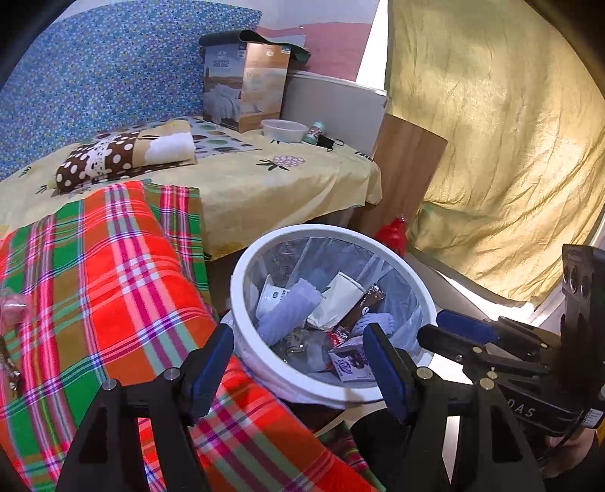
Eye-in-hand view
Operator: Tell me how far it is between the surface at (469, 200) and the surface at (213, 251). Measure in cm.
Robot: 99.8 cm.
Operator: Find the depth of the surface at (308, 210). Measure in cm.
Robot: 75.2 cm.
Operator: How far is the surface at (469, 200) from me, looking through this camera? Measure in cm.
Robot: 77.5 cm.
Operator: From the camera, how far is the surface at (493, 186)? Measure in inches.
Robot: 26.4 in.
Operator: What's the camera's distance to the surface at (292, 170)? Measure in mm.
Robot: 690 mm.
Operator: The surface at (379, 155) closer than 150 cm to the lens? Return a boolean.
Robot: True
